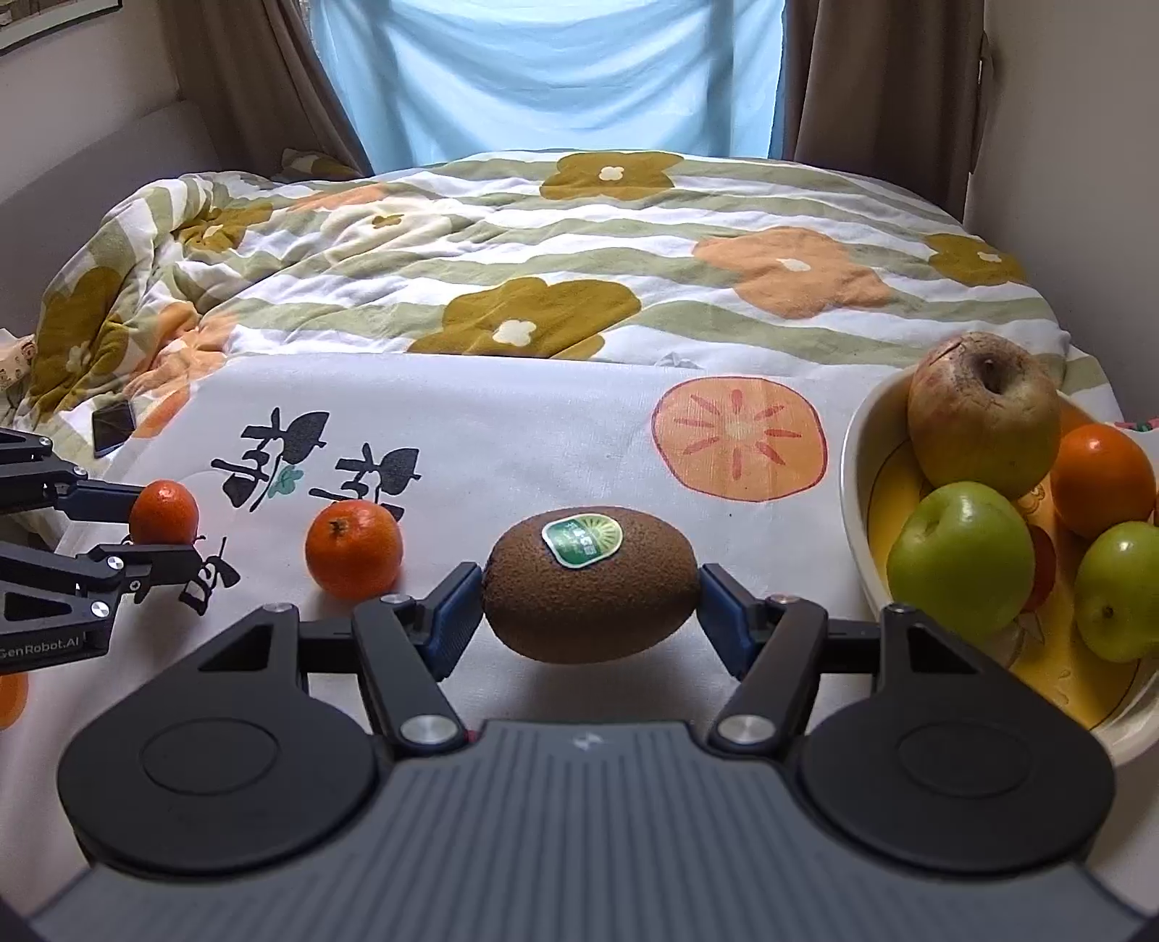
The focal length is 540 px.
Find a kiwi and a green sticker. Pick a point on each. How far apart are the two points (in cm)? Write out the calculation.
Kiwi: pixel (609, 609), depth ≈ 12.0 cm
Green sticker: pixel (577, 541), depth ≈ 12.7 cm
Offset across the image ≈ 1.7 cm
Depth offset = 12.7 - 12.0 = 0.7 cm
Total distance = √(offset across the image² + depth offset²) = √(1.7² + 0.7²) = 1.8 cm
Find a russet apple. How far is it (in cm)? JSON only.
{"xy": [984, 414], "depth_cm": 15.9}
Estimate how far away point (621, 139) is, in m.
1.310
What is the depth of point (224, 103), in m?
1.109
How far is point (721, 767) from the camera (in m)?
0.050
